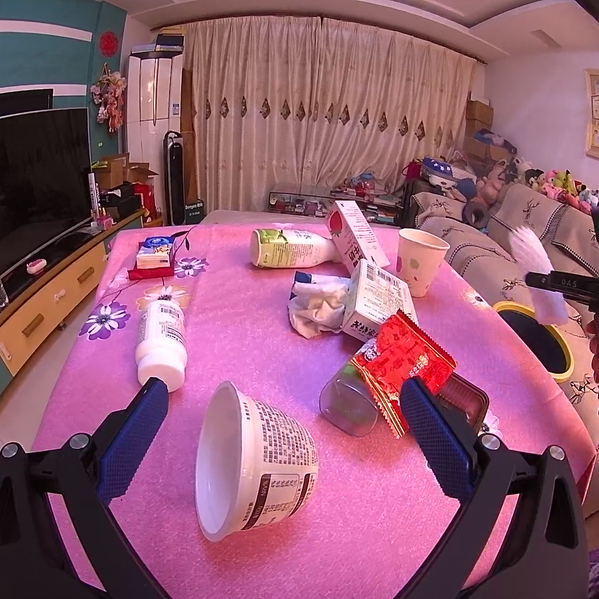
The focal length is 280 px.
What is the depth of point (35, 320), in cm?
103.5
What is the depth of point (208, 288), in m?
0.376
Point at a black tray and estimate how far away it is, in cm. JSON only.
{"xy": [465, 401], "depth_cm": 21.5}
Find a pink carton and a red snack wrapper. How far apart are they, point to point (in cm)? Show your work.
Pink carton: pixel (354, 240), depth ~ 38.5 cm
Red snack wrapper: pixel (402, 364), depth ~ 19.0 cm
Difference across the image ~ 13.5 cm
Depth difference = 38.5 - 19.0 = 19.5 cm
Total distance = sqrt(difference across the image**2 + depth difference**2) = sqrt(13.5**2 + 19.5**2) = 23.7 cm
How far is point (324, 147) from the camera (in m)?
2.582
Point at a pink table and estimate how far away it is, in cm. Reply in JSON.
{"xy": [237, 323], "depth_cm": 31.8}
